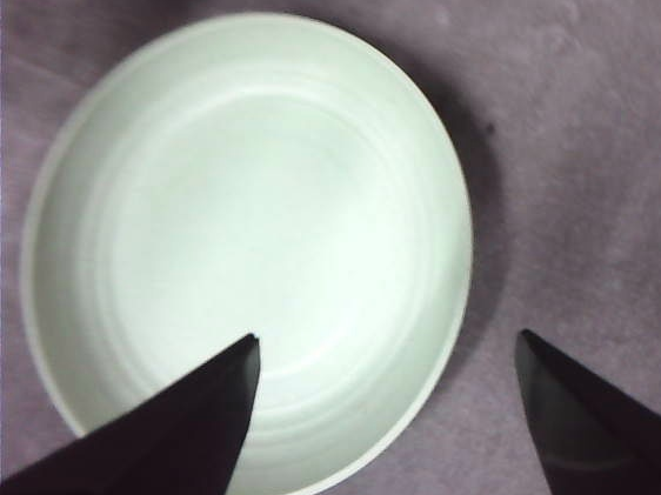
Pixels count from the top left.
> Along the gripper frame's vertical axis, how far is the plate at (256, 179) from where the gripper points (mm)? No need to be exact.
Up: 2 mm
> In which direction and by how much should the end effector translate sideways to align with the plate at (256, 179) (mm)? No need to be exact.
Left: 60 mm
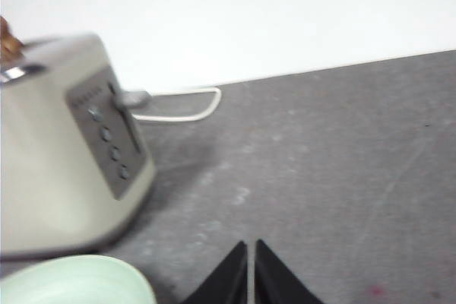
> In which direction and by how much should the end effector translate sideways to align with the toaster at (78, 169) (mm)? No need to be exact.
Left: 146 mm
